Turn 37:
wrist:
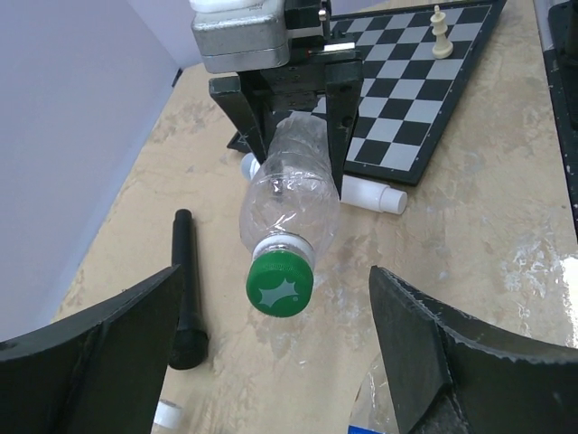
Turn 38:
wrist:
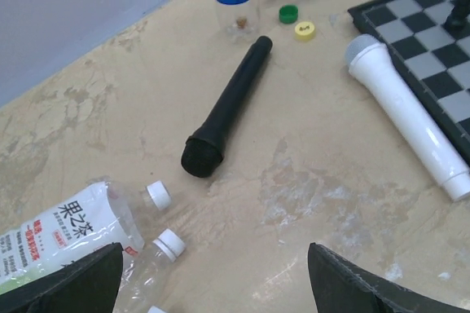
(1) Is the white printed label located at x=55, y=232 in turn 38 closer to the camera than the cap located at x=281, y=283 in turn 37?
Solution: No
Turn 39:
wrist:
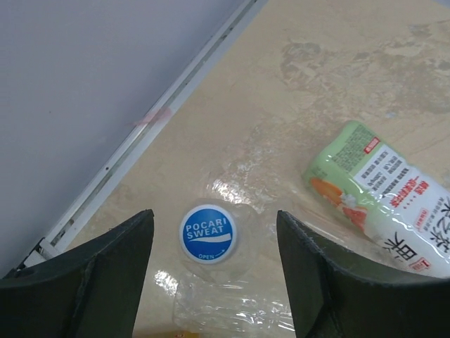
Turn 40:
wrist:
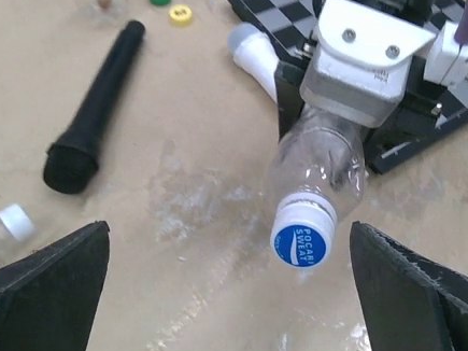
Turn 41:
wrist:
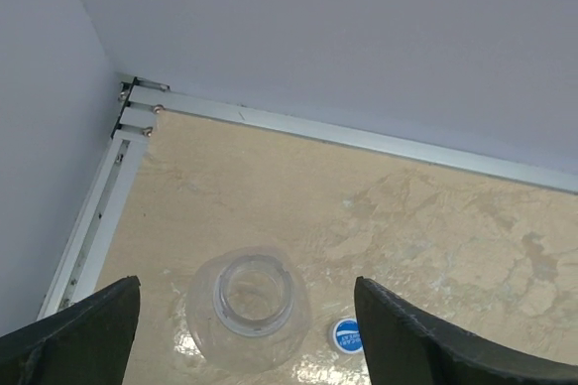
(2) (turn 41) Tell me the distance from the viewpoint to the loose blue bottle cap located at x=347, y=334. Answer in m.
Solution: Around 0.321 meters
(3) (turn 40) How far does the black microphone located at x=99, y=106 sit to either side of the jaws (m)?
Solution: 0.145 meters left
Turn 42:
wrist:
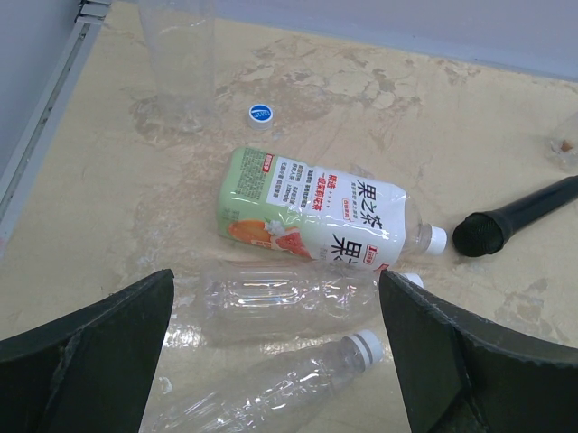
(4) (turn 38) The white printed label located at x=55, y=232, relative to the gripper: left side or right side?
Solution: Left
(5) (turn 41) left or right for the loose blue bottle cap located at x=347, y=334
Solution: Right
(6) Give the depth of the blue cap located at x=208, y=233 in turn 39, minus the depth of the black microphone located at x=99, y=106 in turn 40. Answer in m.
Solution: -0.297 meters
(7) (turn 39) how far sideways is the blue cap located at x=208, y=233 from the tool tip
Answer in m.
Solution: 0.002 meters left
